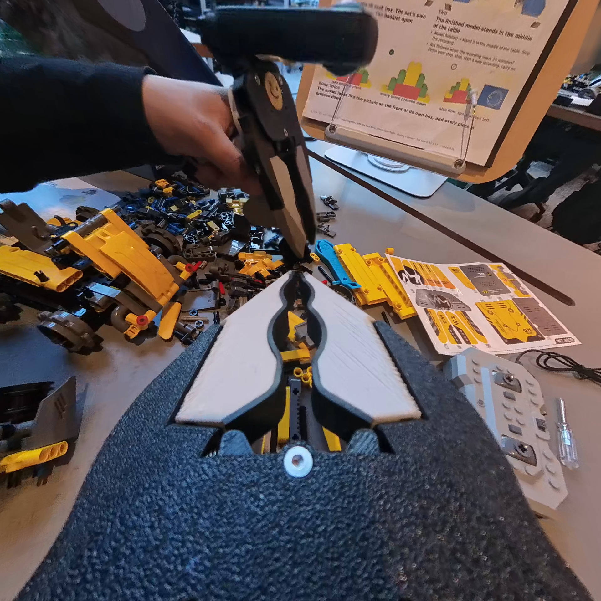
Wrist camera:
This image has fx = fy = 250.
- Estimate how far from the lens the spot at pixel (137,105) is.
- 8.0 inches
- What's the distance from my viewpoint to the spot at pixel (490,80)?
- 13.3 inches
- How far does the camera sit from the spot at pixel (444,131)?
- 14.3 inches
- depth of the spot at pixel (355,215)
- 14.9 inches
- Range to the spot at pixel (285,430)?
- 7.0 inches
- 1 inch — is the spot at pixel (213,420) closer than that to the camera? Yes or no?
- no
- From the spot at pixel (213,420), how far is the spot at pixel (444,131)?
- 18.3 inches
